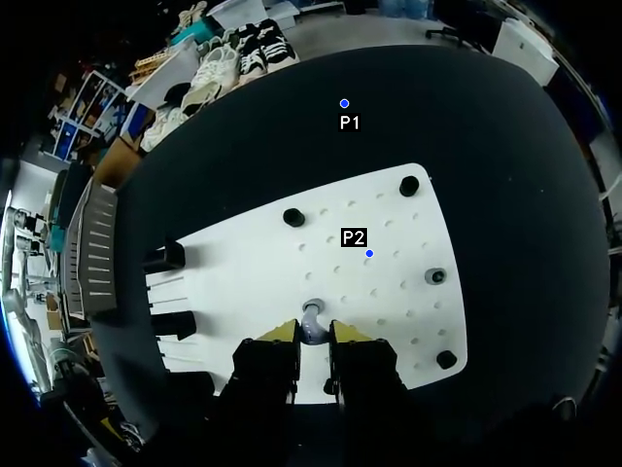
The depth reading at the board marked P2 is 5.1 inches.
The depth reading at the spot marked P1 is 6.1 inches.
